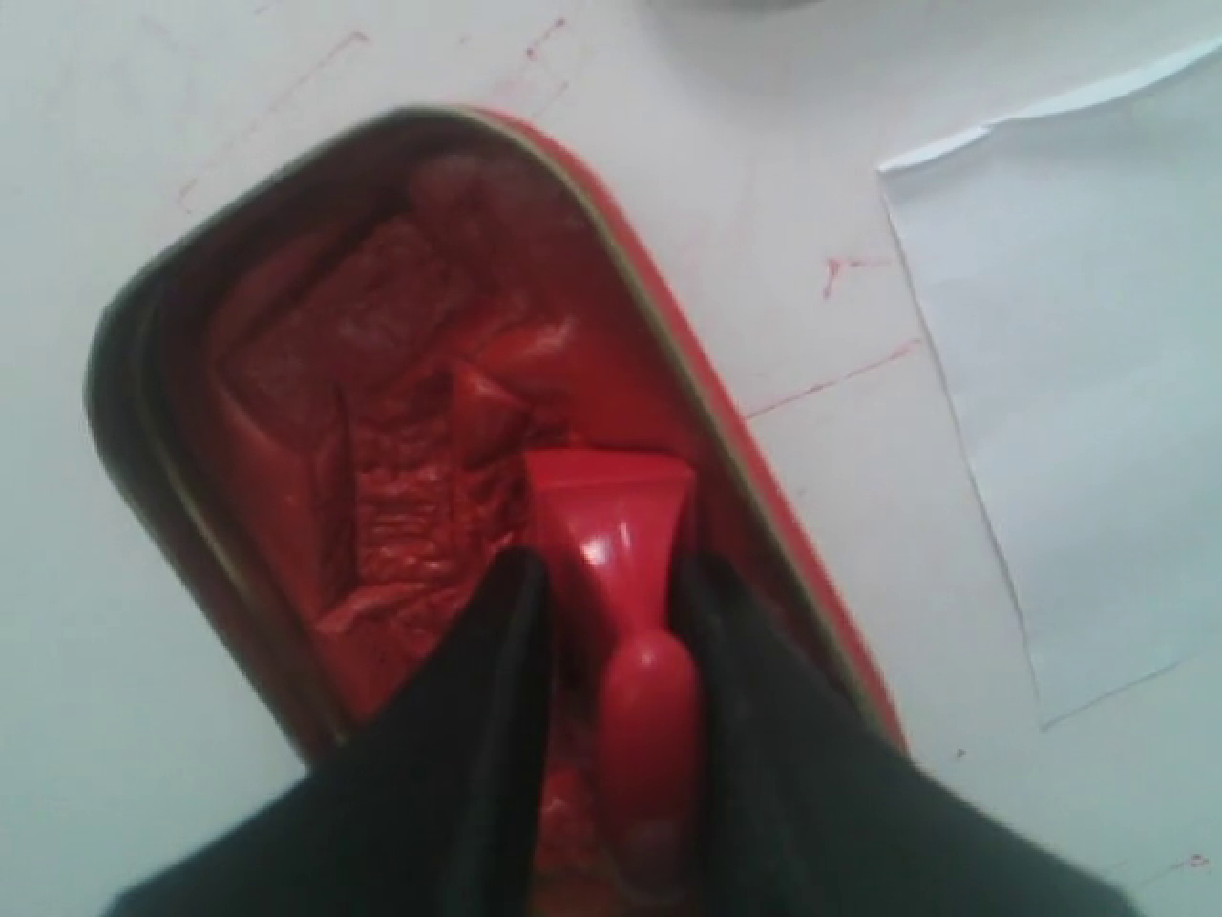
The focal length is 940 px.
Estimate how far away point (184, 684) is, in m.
0.173
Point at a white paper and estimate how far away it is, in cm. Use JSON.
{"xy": [1070, 365], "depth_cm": 18.3}
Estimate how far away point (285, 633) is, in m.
0.154
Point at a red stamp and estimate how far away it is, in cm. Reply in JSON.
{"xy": [602, 505], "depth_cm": 11.2}
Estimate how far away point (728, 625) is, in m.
0.103
